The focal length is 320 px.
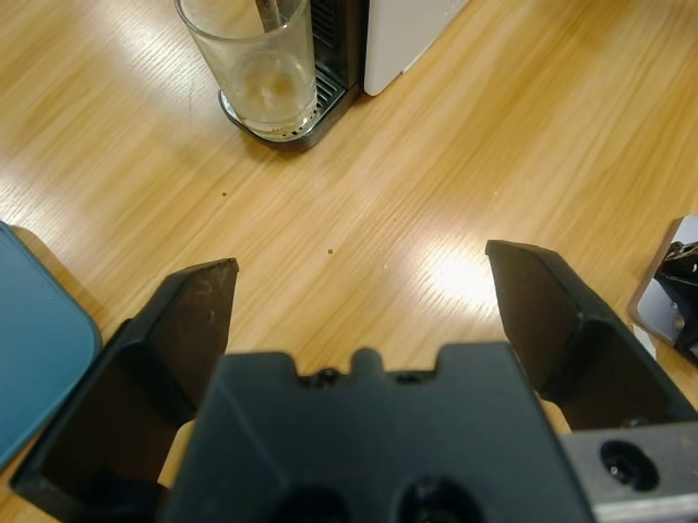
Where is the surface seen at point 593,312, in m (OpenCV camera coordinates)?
(0.054, 0.007, 0.073)

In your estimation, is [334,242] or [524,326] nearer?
[524,326]

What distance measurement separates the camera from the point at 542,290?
0.287 feet

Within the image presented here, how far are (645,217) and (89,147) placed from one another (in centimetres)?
46.6

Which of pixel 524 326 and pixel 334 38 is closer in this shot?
pixel 524 326

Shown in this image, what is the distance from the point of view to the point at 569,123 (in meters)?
0.285

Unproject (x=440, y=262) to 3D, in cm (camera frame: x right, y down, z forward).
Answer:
(6.7, -1.6, 25.7)

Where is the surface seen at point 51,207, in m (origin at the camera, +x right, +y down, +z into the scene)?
(-0.240, -0.059, 0.250)

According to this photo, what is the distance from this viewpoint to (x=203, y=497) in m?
0.040

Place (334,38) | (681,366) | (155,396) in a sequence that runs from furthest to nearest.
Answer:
(681,366) → (334,38) → (155,396)

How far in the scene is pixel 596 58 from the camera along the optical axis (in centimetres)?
30.0

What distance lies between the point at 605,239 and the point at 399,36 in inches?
9.04

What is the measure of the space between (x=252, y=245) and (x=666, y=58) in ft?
1.443

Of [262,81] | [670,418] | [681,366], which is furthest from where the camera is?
[681,366]

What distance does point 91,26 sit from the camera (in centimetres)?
28.1

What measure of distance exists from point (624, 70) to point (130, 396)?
1.455 ft

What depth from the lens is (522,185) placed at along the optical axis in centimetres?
27.2

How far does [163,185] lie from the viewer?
258 mm

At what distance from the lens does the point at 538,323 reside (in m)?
0.089

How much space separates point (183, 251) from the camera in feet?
0.818

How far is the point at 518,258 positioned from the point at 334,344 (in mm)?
166

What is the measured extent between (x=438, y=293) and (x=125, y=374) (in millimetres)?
216

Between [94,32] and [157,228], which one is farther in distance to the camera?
[94,32]
